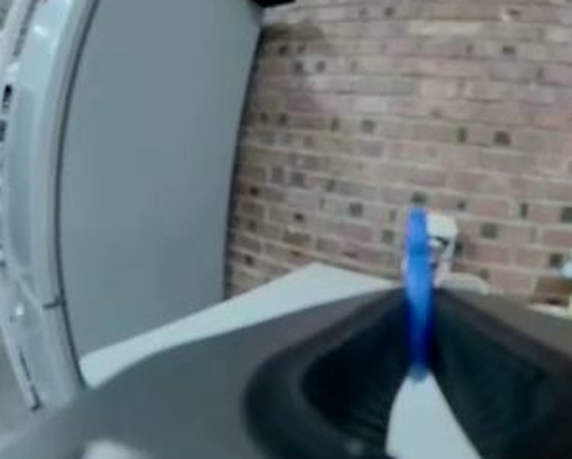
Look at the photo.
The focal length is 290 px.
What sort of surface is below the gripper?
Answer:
A white, flat tabletop-like surface.
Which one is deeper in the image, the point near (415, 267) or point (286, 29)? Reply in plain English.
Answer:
Point (286, 29), I'd say.
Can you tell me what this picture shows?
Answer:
A blurry close-up shows dark gripper fingers with an upright blue object between them, above a white surface with bricks and a tall grey panel behind.
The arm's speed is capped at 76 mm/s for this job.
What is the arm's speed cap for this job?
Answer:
The arm's speed is capped at 76 mm/s.
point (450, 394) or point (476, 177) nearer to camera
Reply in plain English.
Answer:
Point (450, 394) is the nearer one.
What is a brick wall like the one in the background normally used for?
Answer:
It is normally used to enclose or divide the spaces of a building.
